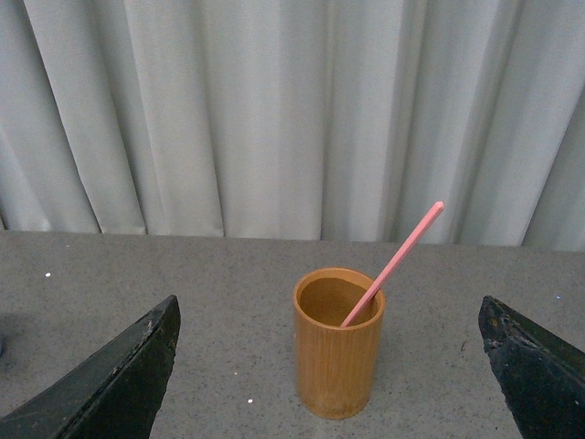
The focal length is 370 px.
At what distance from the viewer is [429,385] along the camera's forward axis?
39.5 centimetres

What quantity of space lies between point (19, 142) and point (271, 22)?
0.436 metres

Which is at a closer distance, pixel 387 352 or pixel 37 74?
pixel 387 352

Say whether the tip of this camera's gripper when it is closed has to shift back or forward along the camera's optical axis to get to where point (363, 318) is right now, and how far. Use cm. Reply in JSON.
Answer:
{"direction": "forward", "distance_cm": 25.4}

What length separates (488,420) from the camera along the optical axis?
0.362 metres

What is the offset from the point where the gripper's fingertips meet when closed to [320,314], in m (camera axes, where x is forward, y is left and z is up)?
(0.281, -0.021, -0.072)

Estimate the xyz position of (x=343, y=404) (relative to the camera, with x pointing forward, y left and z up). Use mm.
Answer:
(351, -49, -176)

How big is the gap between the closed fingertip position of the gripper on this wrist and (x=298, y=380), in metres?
0.298

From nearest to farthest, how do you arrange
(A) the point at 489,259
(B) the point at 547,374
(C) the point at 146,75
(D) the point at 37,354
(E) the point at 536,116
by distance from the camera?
(B) the point at 547,374, (D) the point at 37,354, (C) the point at 146,75, (E) the point at 536,116, (A) the point at 489,259

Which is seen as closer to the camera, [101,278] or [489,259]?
[101,278]

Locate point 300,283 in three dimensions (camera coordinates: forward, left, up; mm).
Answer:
(340, -7, -56)

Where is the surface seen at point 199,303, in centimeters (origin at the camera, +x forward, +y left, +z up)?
(50.5, 12.9, -11.0)

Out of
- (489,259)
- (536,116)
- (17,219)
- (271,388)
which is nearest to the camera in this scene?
(271,388)

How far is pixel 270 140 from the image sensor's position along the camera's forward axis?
55.4 centimetres

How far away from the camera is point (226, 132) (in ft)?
1.882

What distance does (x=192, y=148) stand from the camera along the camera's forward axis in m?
0.557

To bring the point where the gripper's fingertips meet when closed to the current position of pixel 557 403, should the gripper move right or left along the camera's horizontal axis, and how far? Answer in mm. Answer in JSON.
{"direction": "right", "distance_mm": 47}

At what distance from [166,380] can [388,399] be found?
13.85 inches

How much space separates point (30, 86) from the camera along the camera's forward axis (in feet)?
1.709

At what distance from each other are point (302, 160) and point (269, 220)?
0.128 m

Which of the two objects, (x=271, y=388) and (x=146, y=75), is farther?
(x=146, y=75)

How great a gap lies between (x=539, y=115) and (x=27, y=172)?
813mm

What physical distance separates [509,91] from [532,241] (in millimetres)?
283

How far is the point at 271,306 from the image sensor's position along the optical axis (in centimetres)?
49.9

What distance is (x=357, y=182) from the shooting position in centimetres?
60.4

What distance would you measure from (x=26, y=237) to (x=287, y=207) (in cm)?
47.1

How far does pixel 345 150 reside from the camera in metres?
0.589
